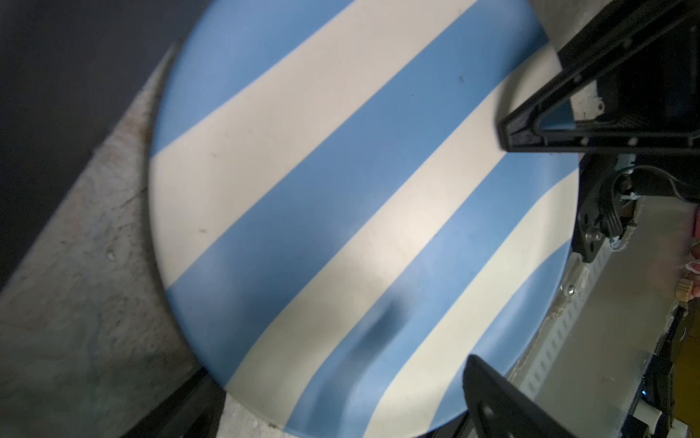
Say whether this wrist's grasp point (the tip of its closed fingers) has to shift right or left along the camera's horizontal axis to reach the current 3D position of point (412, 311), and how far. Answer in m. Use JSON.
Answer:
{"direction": "right", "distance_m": 0.032}

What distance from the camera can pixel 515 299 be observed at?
0.485 feet

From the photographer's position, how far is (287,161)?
0.09 meters

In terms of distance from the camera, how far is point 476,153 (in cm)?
12.4

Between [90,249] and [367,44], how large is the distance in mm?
112

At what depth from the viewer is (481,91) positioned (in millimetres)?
119

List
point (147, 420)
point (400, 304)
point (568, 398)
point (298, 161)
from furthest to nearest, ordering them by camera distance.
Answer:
point (568, 398) → point (400, 304) → point (298, 161) → point (147, 420)

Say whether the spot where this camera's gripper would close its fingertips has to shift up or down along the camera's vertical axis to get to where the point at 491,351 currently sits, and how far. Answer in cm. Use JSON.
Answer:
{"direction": "down", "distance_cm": 2.0}

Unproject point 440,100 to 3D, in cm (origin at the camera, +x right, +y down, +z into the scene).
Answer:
(4.3, -5.2, 11.1)

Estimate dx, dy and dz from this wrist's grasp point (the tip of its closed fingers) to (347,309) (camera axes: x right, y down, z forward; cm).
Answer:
(0.1, -1.6, 0.9)

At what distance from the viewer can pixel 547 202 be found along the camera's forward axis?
5.82 inches

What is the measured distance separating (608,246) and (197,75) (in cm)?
37.7

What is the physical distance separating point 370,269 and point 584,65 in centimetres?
12.2

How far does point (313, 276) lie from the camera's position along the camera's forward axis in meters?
0.10

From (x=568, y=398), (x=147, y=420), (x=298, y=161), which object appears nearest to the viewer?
(x=147, y=420)

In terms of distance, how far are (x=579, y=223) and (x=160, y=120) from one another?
281 millimetres

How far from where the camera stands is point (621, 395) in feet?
1.29

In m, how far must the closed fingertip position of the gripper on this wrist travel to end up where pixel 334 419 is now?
0.03

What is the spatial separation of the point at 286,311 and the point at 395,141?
78 millimetres

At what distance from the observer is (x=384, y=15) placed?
95 millimetres

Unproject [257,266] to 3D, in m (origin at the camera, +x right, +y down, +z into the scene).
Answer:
(-0.031, 0.014, 0.086)

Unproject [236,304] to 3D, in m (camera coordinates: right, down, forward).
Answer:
(-0.037, 0.026, 0.085)

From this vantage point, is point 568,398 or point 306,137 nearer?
point 306,137

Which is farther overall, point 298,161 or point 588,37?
point 588,37

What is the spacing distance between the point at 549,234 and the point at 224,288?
181 millimetres

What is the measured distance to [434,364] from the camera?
13.0 centimetres
